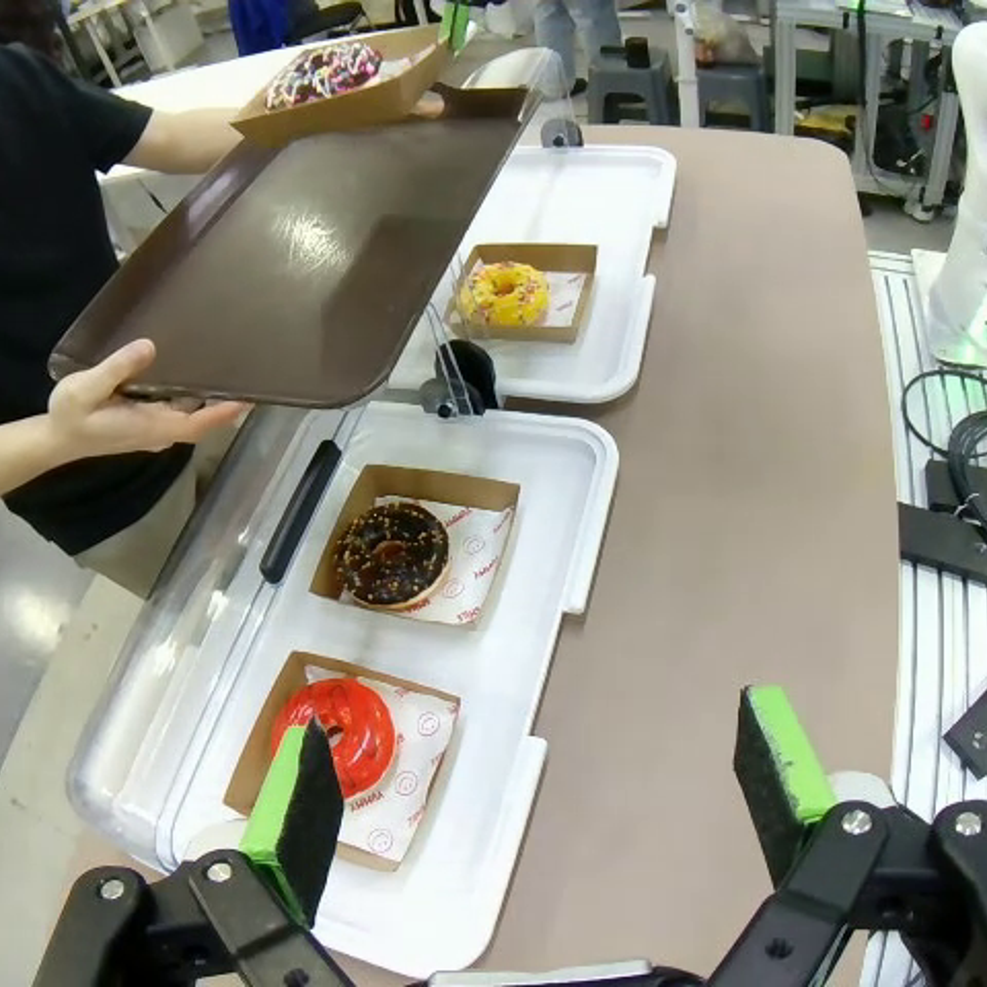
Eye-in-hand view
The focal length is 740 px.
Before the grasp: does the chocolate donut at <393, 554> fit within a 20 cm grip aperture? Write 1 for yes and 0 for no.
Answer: 1
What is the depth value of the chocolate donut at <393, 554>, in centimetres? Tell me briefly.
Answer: About 58.7 cm from the camera.
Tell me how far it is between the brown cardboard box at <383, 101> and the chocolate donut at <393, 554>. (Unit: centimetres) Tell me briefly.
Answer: 33.9 cm
